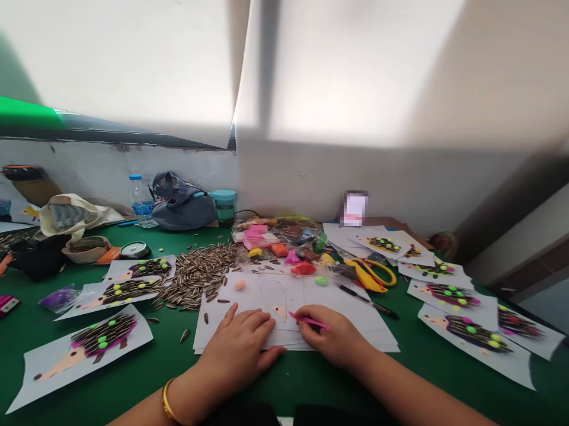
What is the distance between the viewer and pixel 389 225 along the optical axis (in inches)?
29.13

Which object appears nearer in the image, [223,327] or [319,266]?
[223,327]

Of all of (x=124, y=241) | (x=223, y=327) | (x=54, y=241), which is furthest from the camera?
(x=124, y=241)

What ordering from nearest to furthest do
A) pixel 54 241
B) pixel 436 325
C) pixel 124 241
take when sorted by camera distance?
pixel 436 325 < pixel 54 241 < pixel 124 241

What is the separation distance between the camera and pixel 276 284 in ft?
1.42

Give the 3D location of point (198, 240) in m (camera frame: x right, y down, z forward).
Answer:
(-0.269, 0.115, 0.570)

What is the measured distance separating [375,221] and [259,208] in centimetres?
45.0

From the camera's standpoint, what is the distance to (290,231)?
1.968 feet

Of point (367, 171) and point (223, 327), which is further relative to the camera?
point (367, 171)

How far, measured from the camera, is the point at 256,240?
531 mm

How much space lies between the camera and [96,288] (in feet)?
1.23

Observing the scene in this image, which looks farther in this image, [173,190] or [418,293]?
[173,190]

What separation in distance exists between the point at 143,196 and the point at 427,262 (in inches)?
34.85

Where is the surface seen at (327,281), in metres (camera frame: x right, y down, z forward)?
(0.100, 0.218, 0.451)

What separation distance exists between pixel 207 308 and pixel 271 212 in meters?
0.45

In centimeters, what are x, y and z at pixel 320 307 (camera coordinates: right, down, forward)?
(6.2, 21.8, 32.6)

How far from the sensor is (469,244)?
837 mm

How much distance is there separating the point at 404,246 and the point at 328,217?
0.912 feet

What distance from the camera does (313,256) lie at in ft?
1.66

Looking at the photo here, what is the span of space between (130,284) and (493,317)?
0.76 meters

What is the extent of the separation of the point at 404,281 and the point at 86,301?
2.341 feet

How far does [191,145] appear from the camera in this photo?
0.55 meters

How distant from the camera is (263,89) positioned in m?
0.47
